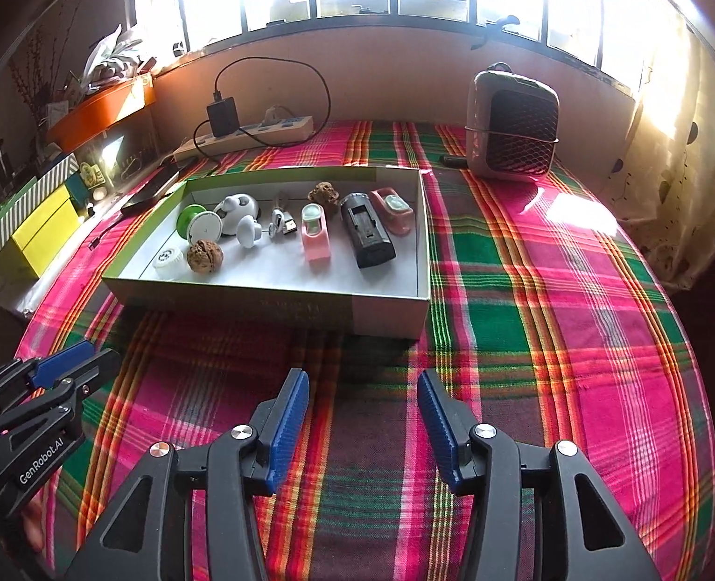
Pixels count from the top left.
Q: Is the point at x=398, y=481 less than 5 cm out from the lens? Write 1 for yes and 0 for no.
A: 0
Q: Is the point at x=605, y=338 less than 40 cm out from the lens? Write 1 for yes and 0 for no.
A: 1
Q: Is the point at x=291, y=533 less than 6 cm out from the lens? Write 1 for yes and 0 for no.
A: 0
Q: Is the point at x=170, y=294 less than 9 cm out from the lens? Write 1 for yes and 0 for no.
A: 0
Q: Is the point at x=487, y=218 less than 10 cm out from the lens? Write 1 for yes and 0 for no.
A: 0
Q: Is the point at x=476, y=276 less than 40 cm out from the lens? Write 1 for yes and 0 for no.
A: 1
